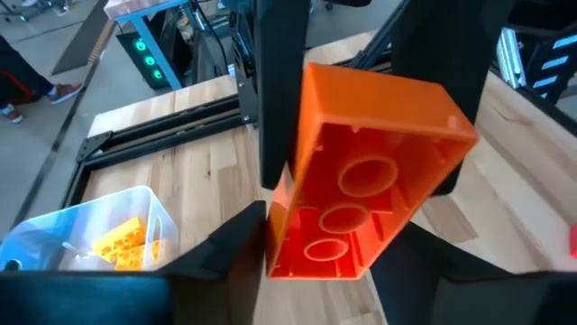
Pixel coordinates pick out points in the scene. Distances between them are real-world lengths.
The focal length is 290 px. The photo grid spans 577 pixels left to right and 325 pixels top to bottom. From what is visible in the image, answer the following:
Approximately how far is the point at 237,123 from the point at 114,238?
0.257m

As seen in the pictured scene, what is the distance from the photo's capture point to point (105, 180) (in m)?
0.501

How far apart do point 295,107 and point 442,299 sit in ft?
0.170

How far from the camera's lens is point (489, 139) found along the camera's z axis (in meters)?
0.390

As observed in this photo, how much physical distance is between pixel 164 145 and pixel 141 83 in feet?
7.490

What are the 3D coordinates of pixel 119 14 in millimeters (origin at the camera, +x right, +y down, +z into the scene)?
(-719, -631, 1214)

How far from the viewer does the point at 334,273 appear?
0.095 m

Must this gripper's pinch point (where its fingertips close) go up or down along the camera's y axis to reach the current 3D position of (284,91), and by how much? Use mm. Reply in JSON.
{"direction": "up", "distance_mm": 36}

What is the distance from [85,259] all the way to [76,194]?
0.133 metres

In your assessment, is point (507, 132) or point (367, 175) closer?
point (367, 175)

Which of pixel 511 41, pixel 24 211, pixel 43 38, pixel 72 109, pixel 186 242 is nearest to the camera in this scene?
pixel 186 242

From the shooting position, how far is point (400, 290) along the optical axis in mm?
77

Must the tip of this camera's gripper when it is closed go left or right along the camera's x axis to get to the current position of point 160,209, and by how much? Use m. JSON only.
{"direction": "left", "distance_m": 0.170}

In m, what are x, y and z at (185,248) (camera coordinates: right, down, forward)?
(-0.139, 0.110, 0.385)

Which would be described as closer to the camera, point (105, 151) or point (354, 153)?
point (354, 153)

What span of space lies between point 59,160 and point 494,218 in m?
2.523

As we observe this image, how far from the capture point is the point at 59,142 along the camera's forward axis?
7.160 feet

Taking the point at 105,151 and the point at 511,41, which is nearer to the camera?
the point at 511,41

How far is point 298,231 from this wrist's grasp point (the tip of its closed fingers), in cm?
2.5

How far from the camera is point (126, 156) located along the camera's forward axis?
519mm

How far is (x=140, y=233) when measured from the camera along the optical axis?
379 mm

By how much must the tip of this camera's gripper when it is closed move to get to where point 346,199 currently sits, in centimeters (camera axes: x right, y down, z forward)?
(0.4, -1.1, -3.8)

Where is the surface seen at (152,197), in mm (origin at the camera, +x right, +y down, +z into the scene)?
(-164, 38, 346)

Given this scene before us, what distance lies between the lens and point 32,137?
229.4 centimetres

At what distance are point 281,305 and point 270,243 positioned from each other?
25.8cm

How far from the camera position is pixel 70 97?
257.6 centimetres

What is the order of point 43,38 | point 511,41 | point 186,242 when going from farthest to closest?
point 43,38, point 511,41, point 186,242
